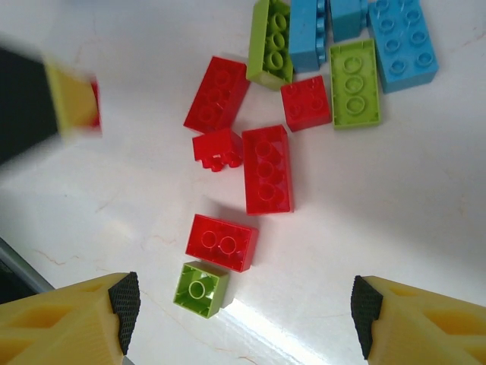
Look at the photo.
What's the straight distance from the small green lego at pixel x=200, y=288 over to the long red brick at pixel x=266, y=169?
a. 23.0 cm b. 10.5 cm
b
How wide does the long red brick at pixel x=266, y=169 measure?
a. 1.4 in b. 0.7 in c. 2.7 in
a
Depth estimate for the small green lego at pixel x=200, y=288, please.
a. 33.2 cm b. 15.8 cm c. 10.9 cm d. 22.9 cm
d
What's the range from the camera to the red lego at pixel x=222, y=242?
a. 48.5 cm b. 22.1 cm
b
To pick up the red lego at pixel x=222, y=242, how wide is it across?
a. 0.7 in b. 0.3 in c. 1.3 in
c
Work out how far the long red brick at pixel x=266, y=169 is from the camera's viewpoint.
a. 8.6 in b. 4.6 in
a
